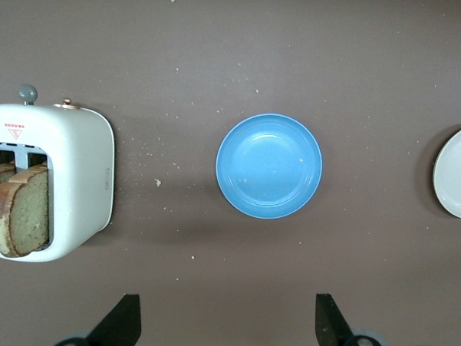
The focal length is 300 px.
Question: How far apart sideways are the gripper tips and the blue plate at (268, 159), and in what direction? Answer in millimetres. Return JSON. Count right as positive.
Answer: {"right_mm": 49}

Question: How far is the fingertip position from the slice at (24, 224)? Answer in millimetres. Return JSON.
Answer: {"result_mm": 338}

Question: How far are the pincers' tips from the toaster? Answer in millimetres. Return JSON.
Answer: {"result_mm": 356}

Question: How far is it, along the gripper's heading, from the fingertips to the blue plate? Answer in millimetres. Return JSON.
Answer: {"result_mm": 414}

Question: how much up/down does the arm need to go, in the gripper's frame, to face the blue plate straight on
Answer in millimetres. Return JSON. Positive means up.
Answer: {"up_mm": 80}

